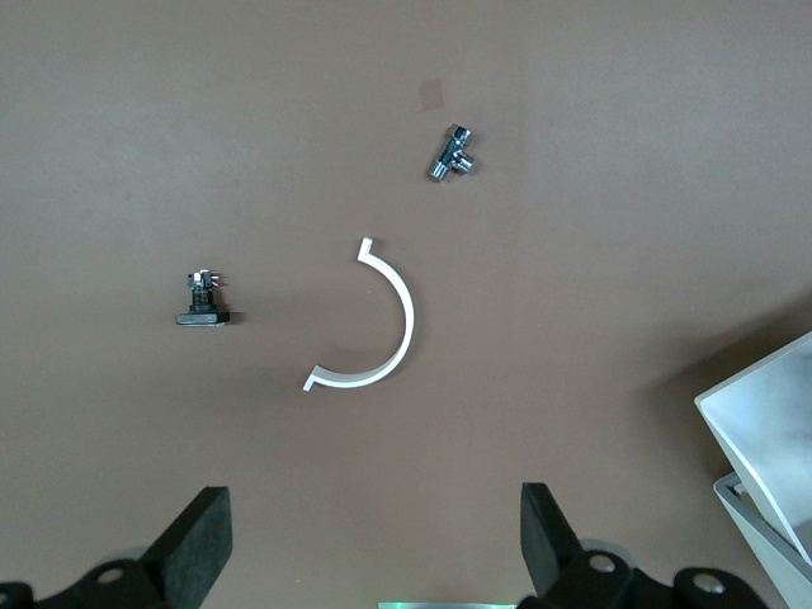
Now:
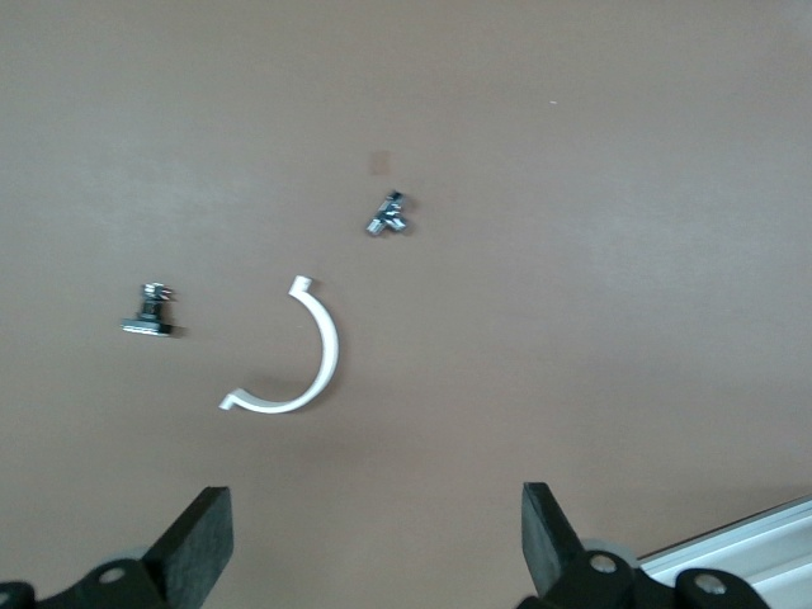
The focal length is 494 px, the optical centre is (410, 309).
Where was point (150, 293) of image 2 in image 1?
[199, 282]
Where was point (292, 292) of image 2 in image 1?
[360, 257]
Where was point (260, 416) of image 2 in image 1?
[345, 392]
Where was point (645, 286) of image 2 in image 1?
[741, 191]
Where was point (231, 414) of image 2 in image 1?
[313, 394]
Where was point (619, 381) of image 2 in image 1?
[718, 296]
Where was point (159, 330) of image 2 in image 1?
[217, 320]
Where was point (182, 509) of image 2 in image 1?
[278, 492]
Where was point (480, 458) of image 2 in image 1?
[578, 396]
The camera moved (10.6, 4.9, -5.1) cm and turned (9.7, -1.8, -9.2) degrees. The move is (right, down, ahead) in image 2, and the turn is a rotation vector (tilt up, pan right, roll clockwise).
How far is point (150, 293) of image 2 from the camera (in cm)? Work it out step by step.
Match in image 1: (199, 282)
Lens distortion: small
Corrected for the turn = (199, 282) rotated by (-9.7, 1.8, 9.2) degrees = (217, 333)
Parallax in x = 217 − 150 = 67 px
Pixels from centre = 217 − 410 = -193 px
Depth = (focal length × move right − pixels from centre × move ahead) / parallax = (494 × 10.6 − (-193) × (-5.1)) / 67 = (5236.4 − 984.3) / 67 = 4252.1 / 67 = 63.5 cm
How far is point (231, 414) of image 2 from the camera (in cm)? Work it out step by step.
Match in image 1: (313, 394)
Lens distortion: small
Corrected for the turn = (313, 394) rotated by (-9.7, 1.8, 9.2) degrees = (306, 466)
Parallax in x = 306 − 231 = 75 px
Pixels from centre = 306 − 410 = -104 px
Depth = (focal length × move right − pixels from centre × move ahead) / parallax = (494 × 10.6 − (-104) × (-5.1)) / 75 = (5236.4 − 530.4) / 75 = 4706 / 75 = 62.7 cm
